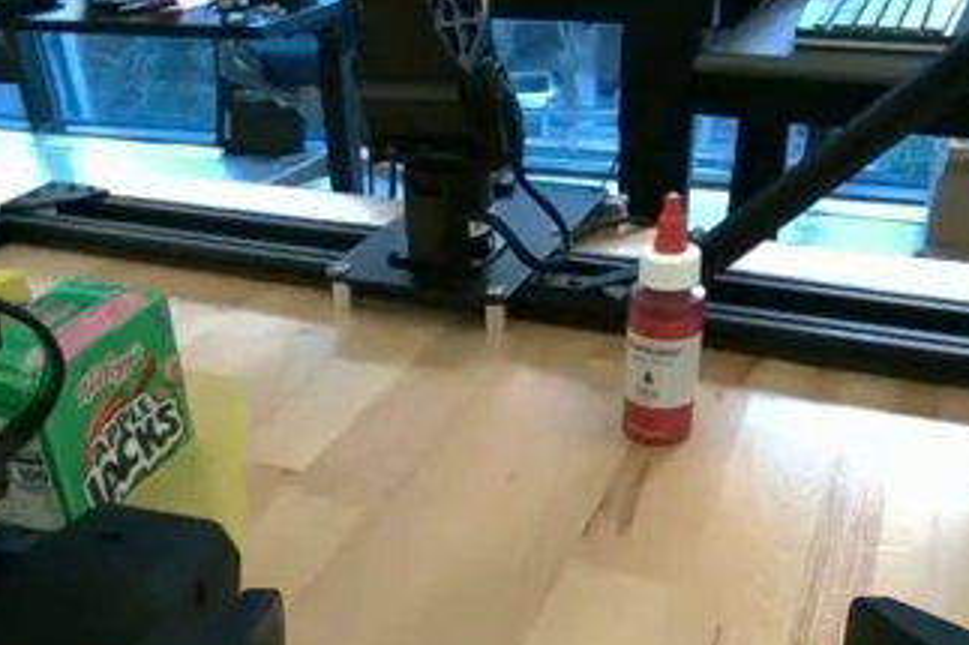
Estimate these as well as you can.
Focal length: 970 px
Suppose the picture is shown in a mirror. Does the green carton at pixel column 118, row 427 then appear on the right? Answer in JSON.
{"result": "yes"}
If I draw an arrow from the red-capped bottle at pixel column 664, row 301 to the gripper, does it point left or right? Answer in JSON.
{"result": "left"}
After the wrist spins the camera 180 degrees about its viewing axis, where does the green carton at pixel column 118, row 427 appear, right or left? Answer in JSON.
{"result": "right"}
